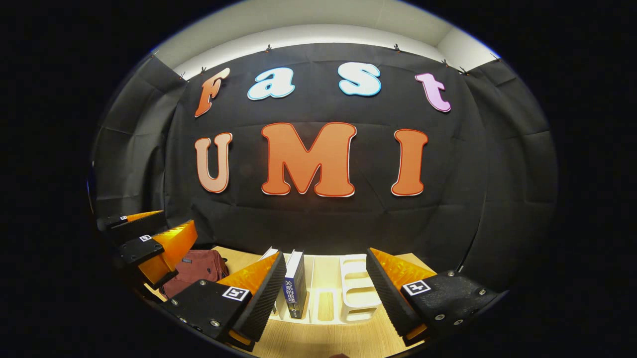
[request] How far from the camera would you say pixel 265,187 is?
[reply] 612 mm.
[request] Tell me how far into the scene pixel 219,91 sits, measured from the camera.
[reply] 589 mm.
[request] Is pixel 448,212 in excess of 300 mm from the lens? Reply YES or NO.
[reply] YES.
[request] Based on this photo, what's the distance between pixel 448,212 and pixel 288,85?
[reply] 968 mm.
